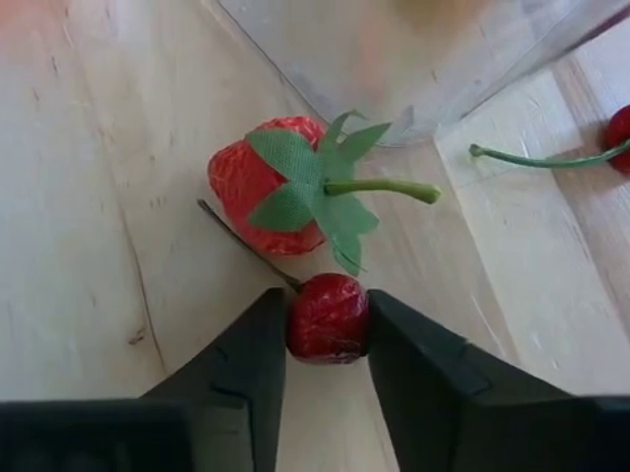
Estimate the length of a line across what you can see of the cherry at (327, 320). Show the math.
Actual size ≈ 2.1 cm
Endpoints: (324, 363), (332, 273)
Size in the image = √((332 − 324)² + (363 − 273)²) = 90 px
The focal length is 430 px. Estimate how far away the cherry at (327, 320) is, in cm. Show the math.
Distance from the camera = focal length × actual size / size in the image = 430 × 2.1 / 90 = 10.0 cm
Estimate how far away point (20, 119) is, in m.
0.112
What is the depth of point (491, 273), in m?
0.116
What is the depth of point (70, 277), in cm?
10.7
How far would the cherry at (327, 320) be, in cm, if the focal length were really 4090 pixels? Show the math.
Distance from the camera = focal length × actual size / size in the image = 4090 × 2.1 / 90 = 95.4 cm
